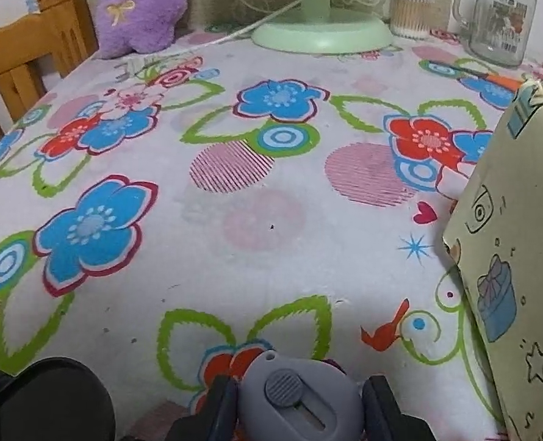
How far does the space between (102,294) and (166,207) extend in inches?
2.54

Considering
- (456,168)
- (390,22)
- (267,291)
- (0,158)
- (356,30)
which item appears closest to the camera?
(267,291)

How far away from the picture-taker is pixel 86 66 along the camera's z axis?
46.9 centimetres

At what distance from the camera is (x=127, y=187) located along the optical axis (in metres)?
0.23

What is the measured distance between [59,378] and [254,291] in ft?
0.30

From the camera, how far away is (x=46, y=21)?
1.536 feet

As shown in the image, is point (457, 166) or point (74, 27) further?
point (74, 27)

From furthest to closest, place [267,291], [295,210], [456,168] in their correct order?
1. [456,168]
2. [295,210]
3. [267,291]

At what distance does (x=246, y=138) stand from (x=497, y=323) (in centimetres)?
19.8

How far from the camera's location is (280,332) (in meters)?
0.15

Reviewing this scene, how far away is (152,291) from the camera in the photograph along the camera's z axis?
0.17m

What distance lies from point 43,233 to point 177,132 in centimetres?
12.3

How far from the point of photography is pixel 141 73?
0.40 metres

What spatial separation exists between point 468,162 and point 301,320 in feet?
0.54

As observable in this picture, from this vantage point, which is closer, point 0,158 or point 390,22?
point 0,158

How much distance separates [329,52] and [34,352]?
0.38 m

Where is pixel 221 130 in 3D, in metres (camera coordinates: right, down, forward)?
(-0.037, -0.067, 0.271)

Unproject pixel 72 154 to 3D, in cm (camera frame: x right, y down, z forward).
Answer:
(-16.5, -6.2, 28.0)

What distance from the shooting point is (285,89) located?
1.031ft

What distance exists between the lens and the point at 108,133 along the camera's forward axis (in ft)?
0.96

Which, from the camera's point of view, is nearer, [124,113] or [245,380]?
[245,380]

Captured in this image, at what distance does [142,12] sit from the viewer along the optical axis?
41.6cm

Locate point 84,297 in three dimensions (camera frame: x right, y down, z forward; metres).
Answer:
(-0.096, 0.035, 0.172)
